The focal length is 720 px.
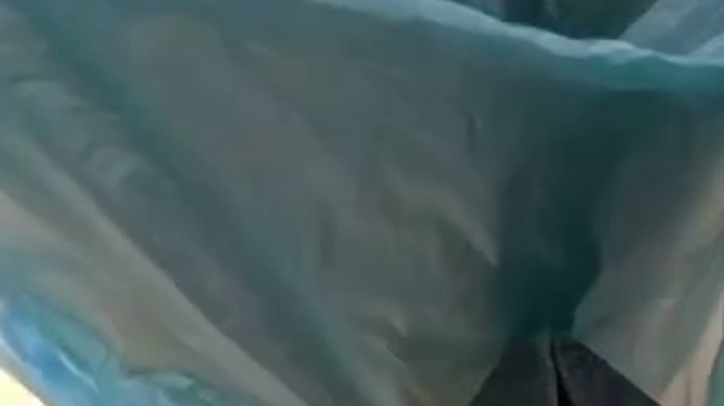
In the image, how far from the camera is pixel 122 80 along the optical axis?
12.3 centimetres

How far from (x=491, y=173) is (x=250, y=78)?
3.9 cm

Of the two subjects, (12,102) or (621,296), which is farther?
(12,102)

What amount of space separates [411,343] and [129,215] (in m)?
0.055

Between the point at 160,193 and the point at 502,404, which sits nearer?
the point at 502,404

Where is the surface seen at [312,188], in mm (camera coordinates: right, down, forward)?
(-7, -2, 120)

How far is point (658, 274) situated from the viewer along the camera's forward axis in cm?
10.7

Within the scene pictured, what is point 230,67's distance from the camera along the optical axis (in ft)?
0.374

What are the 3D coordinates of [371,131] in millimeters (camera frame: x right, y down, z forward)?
(2, -11, 110)

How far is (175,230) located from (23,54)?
0.119ft

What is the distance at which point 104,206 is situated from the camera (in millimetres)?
136

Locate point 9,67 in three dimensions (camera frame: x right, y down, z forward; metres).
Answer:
(-0.056, -0.022, 0.129)

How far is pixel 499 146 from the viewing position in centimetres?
10.2

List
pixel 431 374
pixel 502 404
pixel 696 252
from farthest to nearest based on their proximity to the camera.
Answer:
pixel 431 374
pixel 696 252
pixel 502 404

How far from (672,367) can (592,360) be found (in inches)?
1.36

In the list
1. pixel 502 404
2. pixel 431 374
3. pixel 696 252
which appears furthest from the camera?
pixel 431 374

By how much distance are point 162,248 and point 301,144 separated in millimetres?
38

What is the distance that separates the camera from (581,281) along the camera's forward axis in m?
0.110

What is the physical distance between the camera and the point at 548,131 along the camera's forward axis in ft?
0.322

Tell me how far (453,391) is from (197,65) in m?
0.070

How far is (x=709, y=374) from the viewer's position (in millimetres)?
114

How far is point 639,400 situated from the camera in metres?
0.075
